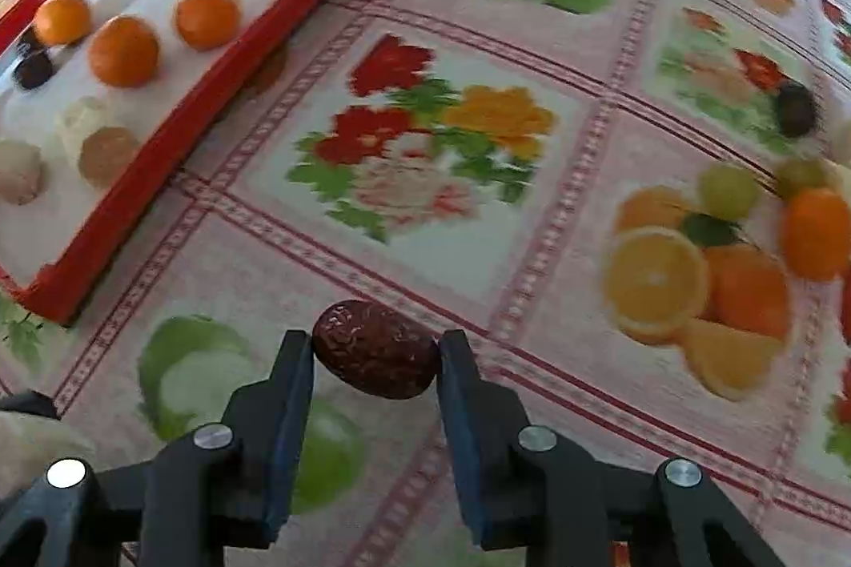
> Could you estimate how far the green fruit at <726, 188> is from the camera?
15.4 centimetres
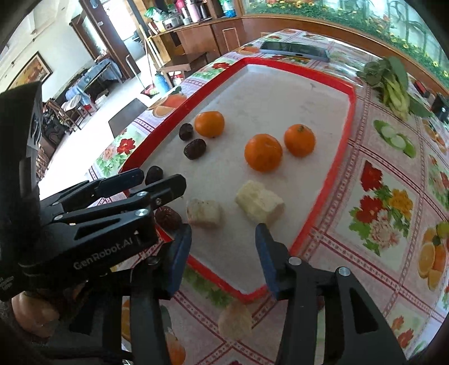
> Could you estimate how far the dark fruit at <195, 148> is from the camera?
18.8 centimetres
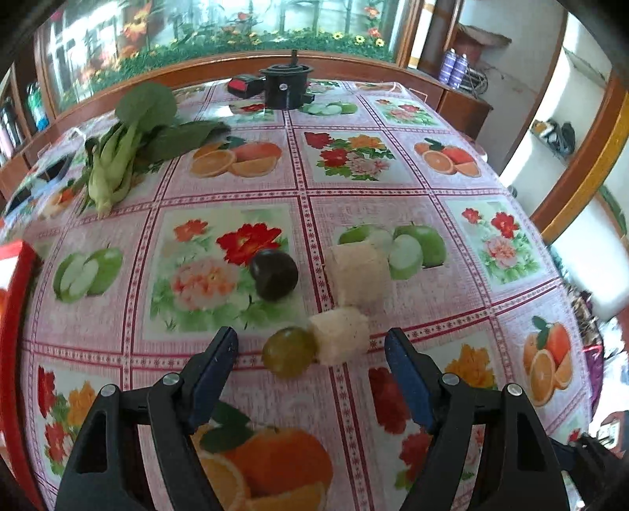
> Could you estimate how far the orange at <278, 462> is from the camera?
8.9 centimetres
